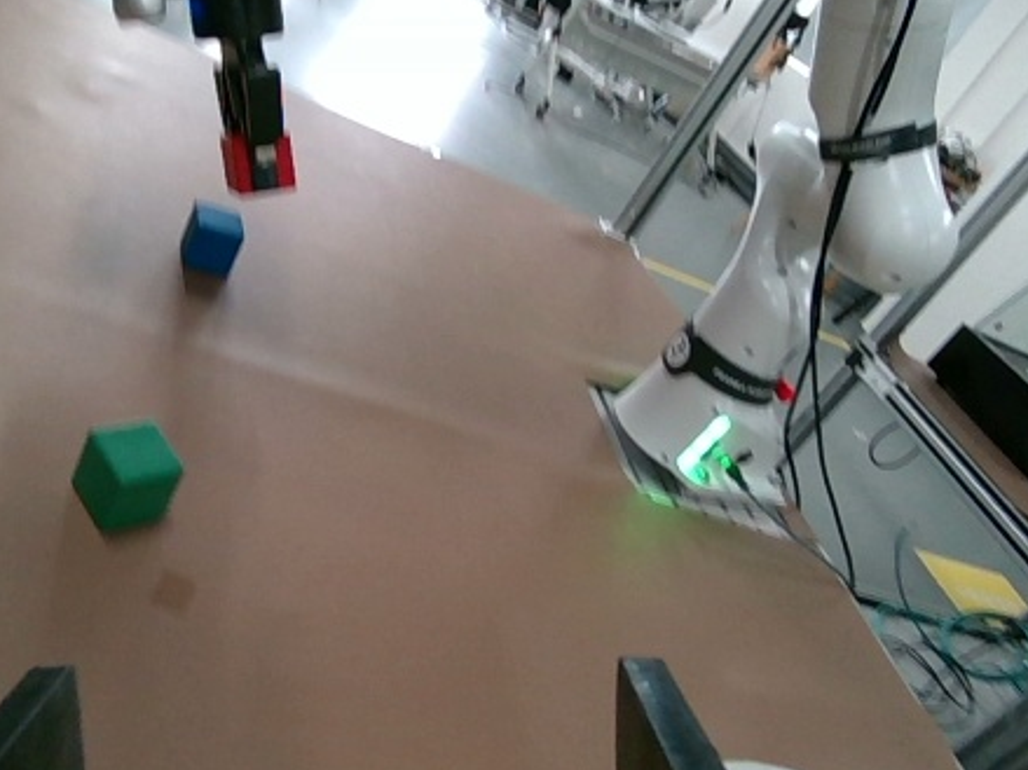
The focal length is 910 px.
**If this photo were flipped top-to-bottom, on which side would the block near (129, 471) appear, right or left?**
left

**Suppose someone pokes the block near (129, 471) so it slides right in the picture; does it go away from the centre or toward the centre of the frame?**
toward the centre

**If a cord tied at the lens exactly reached the blue cube near (211, 232), would it be too short for the block near (129, 471)?**
no

**If one arm comes in from the left edge of the photo and another from the right, which arm is farther from the blue cube near (211, 232), right or left?**
right

**Suppose the lens faces north horizontally: is the blue cube near (211, 232) more to the west or east of the image centre?**
west

